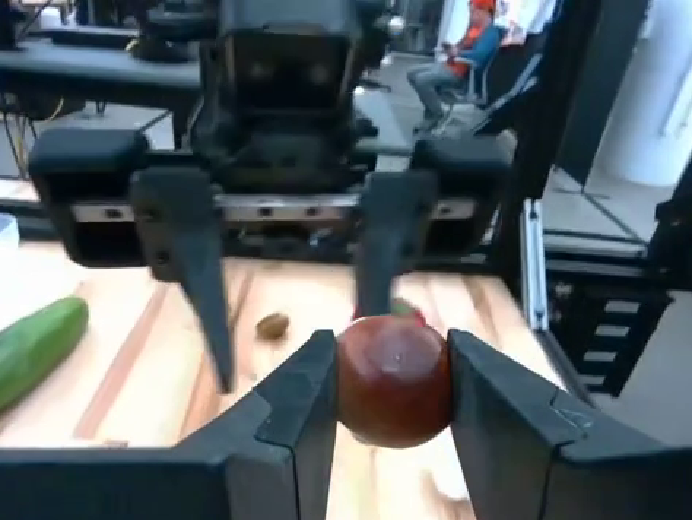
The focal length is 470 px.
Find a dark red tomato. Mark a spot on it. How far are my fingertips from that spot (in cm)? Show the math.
Where the fingertips would meet: pixel (392, 350), depth ≈ 11.0 cm
Dark red tomato: pixel (391, 381), depth ≈ 9.4 cm
Ahead = object depth − fingertip depth = 9.4 − 11.0 = -1.6 cm
Right of the fingertips ≈ -0.1 cm
Down from the fingertips ≈ 0.4 cm
Distance = √(ahead² + right² + down²) = √((-1.6)² + (-0.1)² + 0.4²) = 1.7 cm
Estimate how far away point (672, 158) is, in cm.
375.3
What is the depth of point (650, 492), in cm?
4.2
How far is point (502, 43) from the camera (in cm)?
428.7
